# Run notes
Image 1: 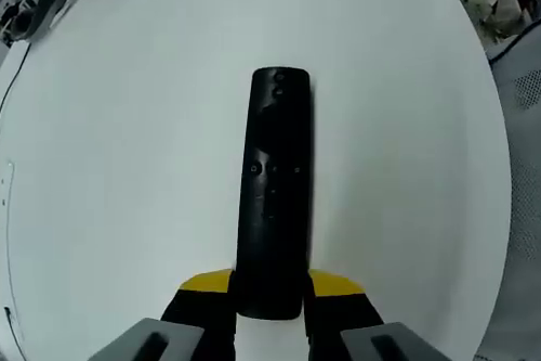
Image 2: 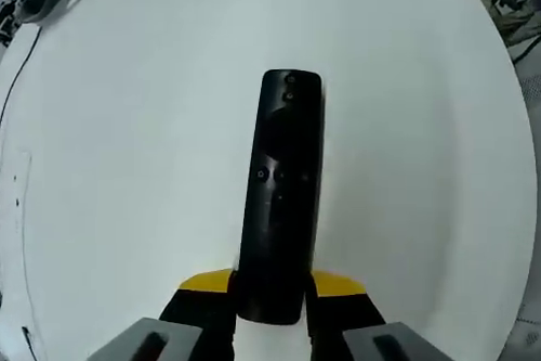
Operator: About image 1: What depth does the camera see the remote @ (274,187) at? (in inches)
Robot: 4.5
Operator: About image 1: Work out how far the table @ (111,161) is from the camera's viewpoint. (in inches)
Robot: 5.7
